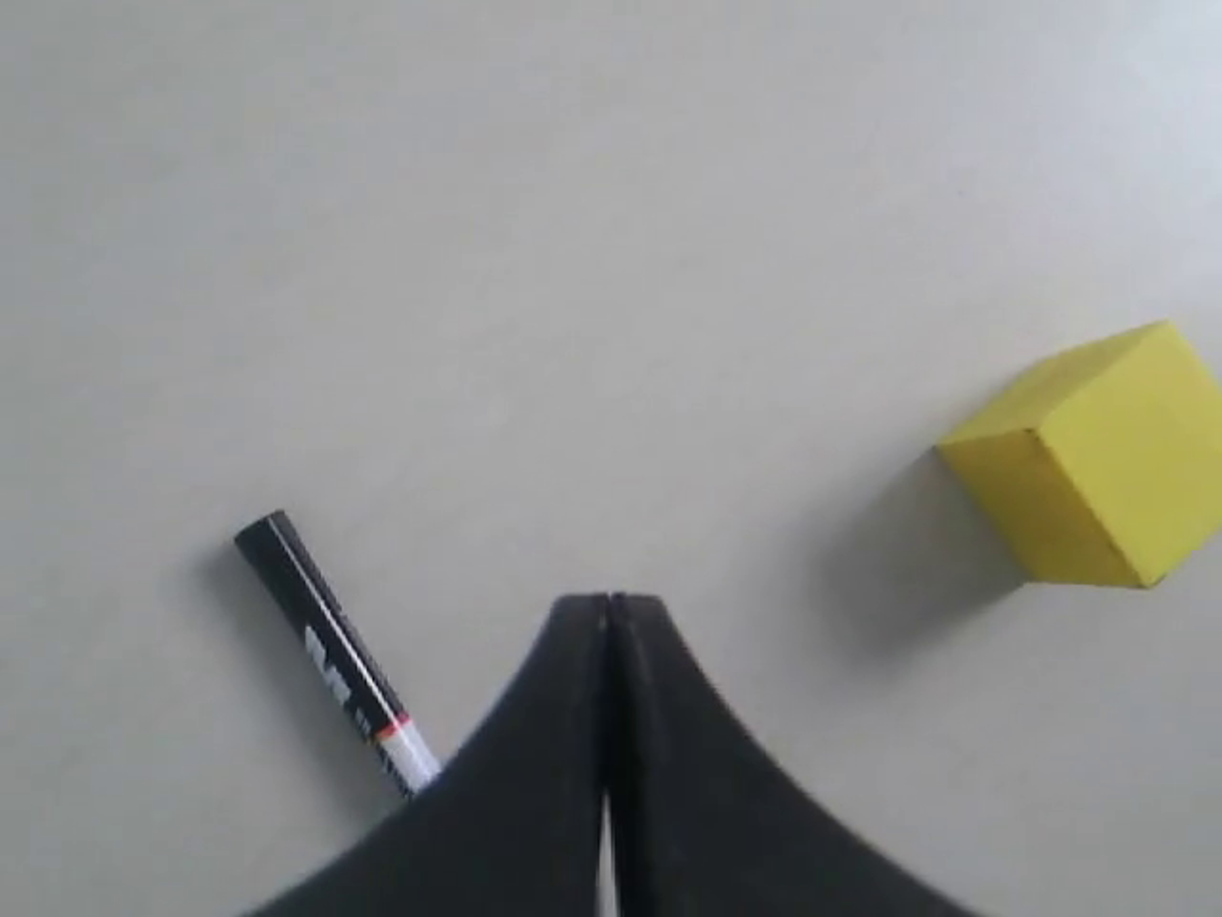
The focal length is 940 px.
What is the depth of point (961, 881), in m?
0.32
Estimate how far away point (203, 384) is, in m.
0.30
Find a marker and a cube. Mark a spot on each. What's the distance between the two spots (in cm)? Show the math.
Marker: at (335, 660), depth ≈ 28.5 cm
Cube: at (1098, 461), depth ≈ 28.1 cm
Offset in the image plane ≈ 23.6 cm
Depth offset = 28.5 − 28.1 = 0.4 cm
Straight-line distance = √(offset in the image plane² + depth offset²) = √(23.6² + 0.4²) = 23.6 cm
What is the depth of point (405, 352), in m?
0.31
